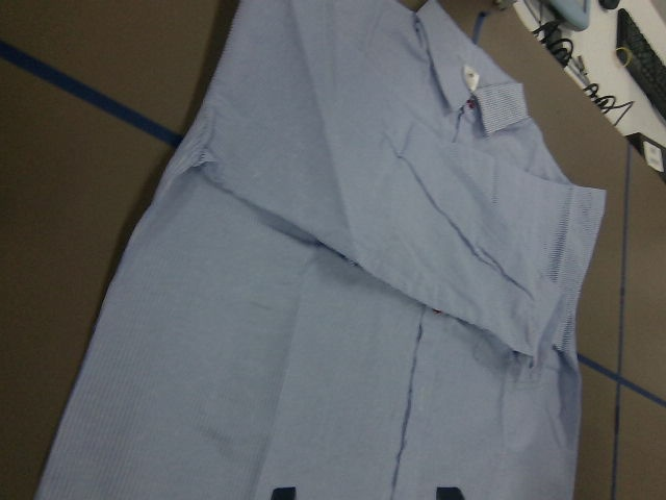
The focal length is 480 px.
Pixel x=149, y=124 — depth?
About 316 mm
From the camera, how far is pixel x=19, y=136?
About 270 mm
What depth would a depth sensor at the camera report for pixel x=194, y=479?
About 306 mm
